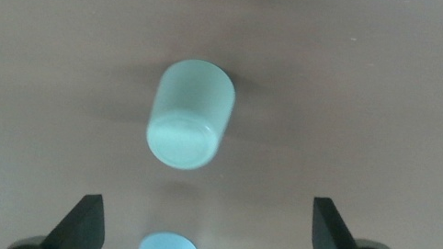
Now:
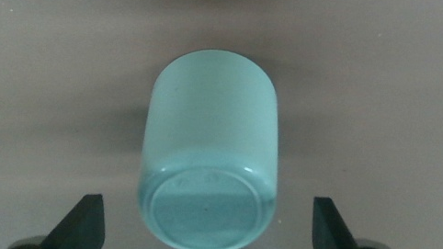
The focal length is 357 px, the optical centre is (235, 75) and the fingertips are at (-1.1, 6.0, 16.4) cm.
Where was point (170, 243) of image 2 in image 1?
[158, 156]
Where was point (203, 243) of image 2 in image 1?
[174, 159]
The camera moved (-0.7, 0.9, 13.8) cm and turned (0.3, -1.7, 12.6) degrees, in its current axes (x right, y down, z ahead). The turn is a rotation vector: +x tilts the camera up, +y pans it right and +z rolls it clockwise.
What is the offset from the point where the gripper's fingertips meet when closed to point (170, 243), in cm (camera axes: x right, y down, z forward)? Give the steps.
Same point in image 1: (158, 156)
Lens distortion: small
Corrected for the turn = (158, 156) rotated by (-0.3, 1.7, -12.6) degrees = (188, 171)
Parallax in y = 171 - 243 = -72 px
Pixels from centre = 171 - 75 = 96 px
Depth = (focal length × move down - pixels from centre × move ahead) / parallax = (357 × 0.9 - 96 × 13.8) / (-72) = (321.3 - 1324.8) / (-72) = -1003.5 / (-72) = 13.9 cm
Right of the camera = (x - centre x) × depth / focal length = (170 - 235) × 13.9 / 357 = -2.5 cm
Down from the camera = (y - centre y) × depth / focal length = (243 - 75) × 13.9 / 357 = 6.5 cm
Offset = (right, down, depth) - fingertips = (-2.5, 6.5, 13.9) - (-1.1, 6.0, 16.4) = (-1.4, 0.5, -2.5) cm
Would the fingertips close on that exact spot? maybe
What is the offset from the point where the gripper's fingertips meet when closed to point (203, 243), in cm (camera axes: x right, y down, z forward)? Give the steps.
Same point in image 1: (174, 159)
Lens distortion: small
Corrected for the turn = (174, 159) rotated by (-0.3, 1.7, -12.6) degrees = (205, 171)
Parallax in y = 171 - 243 = -72 px
Pixels from centre = 171 - 75 = 96 px
Depth = (focal length × move down - pixels from centre × move ahead) / parallax = (357 × 0.9 - 96 × 13.8) / (-72) = (321.3 - 1324.8) / (-72) = -1003.5 / (-72) = 13.9 cm
Right of the camera = (x - centre x) × depth / focal length = (203 - 235) × 13.9 / 357 = -1.2 cm
Down from the camera = (y - centre y) × depth / focal length = (243 - 75) × 13.9 / 357 = 6.5 cm
Offset = (right, down, depth) - fingertips = (-1.2, 6.5, 13.9) - (-1.1, 6.0, 16.4) = (-0.1, 0.5, -2.5) cm
Would the fingertips close on that exact spot? maybe
